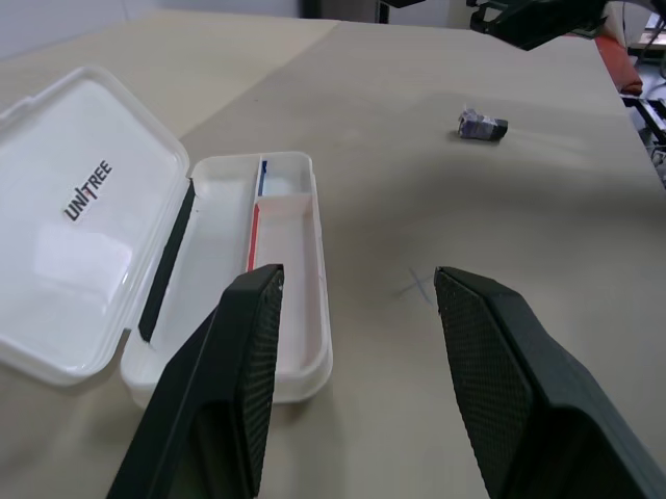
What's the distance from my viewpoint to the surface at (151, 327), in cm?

It's about 19.0 centimetres away.

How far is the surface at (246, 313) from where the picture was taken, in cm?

Estimated at 7.2 centimetres.

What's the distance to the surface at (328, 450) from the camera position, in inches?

6.1 inches or so.

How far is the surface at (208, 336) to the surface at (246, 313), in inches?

Close to 0.3 inches.

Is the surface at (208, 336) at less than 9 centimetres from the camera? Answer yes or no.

Yes

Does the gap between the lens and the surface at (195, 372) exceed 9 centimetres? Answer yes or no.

No

